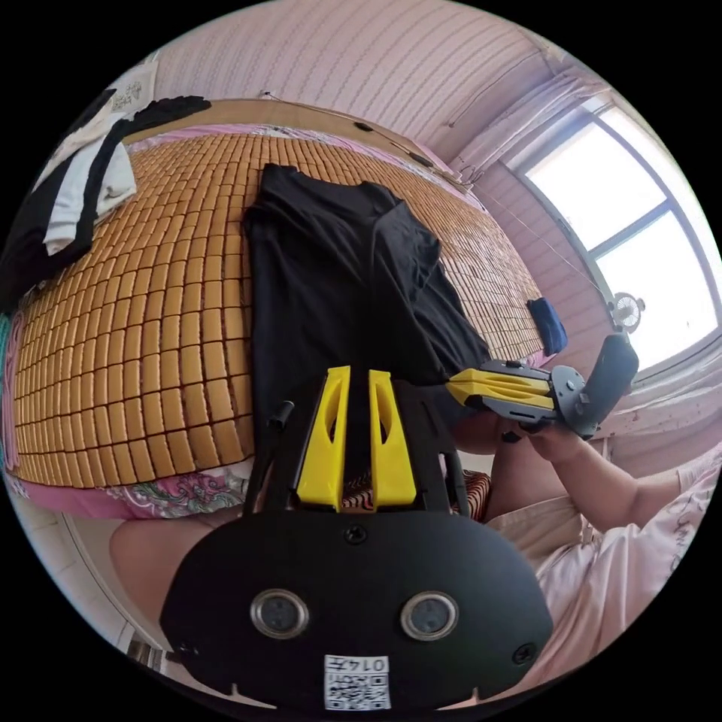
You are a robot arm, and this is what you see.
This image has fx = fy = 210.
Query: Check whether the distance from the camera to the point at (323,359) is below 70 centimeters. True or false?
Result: true
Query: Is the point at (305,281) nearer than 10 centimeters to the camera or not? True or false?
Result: false
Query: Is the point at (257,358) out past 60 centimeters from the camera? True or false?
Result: false
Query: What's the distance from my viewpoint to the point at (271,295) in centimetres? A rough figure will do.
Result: 27 centimeters
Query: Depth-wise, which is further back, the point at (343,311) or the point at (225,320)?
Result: the point at (343,311)
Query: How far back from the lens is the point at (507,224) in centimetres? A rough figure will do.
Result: 155 centimeters
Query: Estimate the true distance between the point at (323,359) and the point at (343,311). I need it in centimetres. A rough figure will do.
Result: 8 centimeters
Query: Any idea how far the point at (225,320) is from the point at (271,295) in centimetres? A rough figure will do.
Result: 7 centimeters
